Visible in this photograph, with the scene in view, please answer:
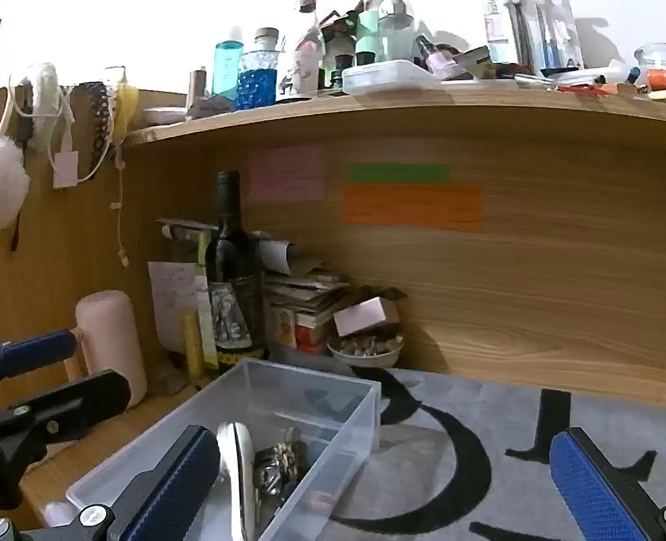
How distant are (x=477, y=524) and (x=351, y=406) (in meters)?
0.172

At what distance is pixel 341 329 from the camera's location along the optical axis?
0.549 meters

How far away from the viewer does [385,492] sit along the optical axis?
318mm

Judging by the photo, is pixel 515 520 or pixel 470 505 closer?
pixel 515 520

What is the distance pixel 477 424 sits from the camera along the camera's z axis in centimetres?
40.8

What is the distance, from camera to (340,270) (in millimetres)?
625

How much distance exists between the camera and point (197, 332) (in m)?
0.563

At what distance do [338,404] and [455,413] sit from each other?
14.8 centimetres

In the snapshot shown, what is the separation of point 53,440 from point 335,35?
551 millimetres

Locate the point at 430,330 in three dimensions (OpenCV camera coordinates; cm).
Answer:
(14.4, 8.9, 57.3)

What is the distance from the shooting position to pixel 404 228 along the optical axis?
56.4 centimetres

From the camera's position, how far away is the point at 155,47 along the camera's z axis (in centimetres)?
69.2

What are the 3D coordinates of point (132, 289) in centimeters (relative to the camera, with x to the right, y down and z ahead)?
(-30.8, 2.1, 55.5)

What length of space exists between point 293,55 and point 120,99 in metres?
0.264

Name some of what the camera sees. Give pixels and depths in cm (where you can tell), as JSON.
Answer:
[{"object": "clear plastic bin", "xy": [358, 410]}, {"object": "handle", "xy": [74, 358]}, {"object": "dark wine bottle", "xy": [231, 275], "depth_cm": 48.3}]

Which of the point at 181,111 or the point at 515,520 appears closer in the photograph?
the point at 515,520

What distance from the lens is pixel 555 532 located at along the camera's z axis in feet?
0.783

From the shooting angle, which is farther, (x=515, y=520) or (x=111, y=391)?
(x=515, y=520)
